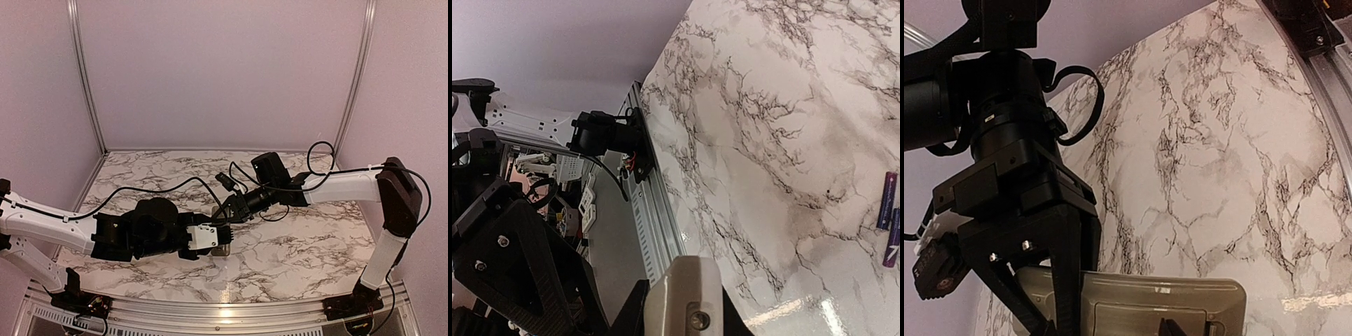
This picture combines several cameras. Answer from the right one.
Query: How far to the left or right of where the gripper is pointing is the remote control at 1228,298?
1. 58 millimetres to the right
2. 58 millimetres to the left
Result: 1.
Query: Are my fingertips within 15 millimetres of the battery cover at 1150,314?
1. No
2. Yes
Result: 1.
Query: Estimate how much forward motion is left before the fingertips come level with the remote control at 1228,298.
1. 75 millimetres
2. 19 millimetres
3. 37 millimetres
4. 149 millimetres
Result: 2.
